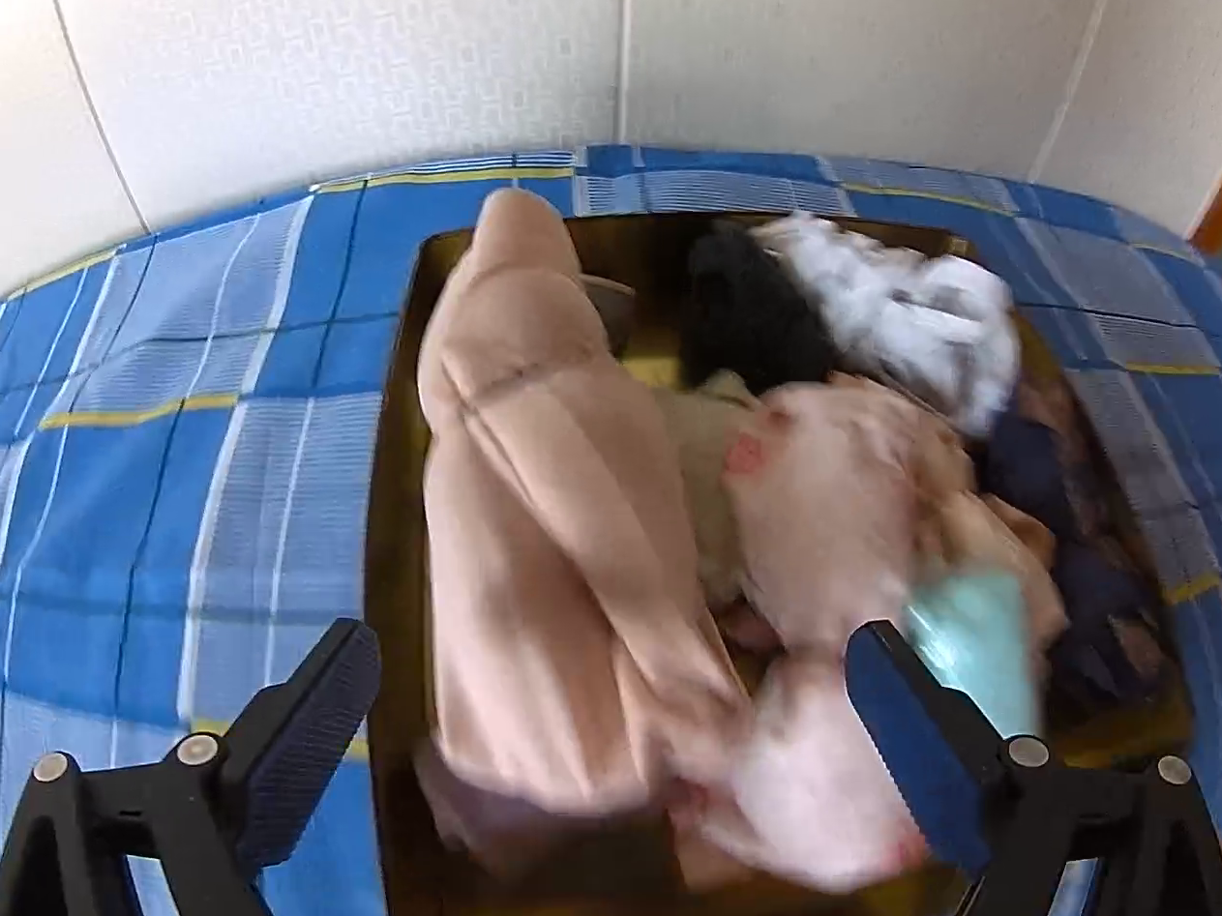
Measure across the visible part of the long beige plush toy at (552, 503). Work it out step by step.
True span ~ 6.8 cm
Opposite edges: (427, 539), (680, 468)
Span in the image = sqrt((680 - 427)**2 + (539 - 468)**2) = 263 px
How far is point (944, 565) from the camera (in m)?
0.164
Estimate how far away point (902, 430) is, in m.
0.183
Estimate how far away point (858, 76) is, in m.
0.348
